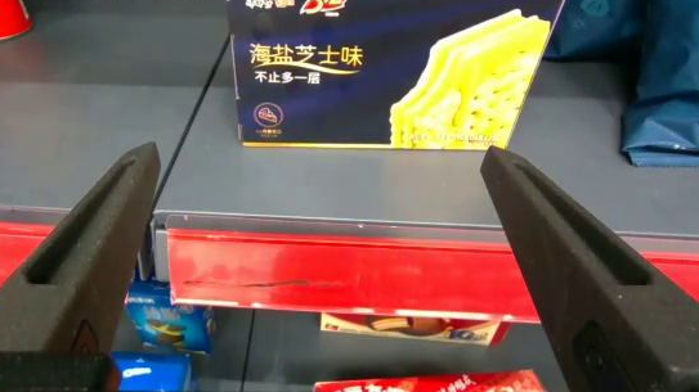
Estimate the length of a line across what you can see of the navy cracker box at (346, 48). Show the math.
Physical size ~ 16.3 cm
Edge pixels: (232, 48), (543, 48)
Apparent size = 543 - 232 = 311 px
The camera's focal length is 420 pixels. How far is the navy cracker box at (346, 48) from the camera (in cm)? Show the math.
Distance from the camera = focal length * physical size / apparent size = 420 * 16.3 / 311 = 22.0 cm
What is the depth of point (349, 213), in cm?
21.9
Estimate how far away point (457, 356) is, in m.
0.576
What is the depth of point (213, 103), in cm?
30.7
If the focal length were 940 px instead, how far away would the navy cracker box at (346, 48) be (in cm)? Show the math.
Distance from the camera = focal length * physical size / apparent size = 940 * 16.3 / 311 = 49.3 cm
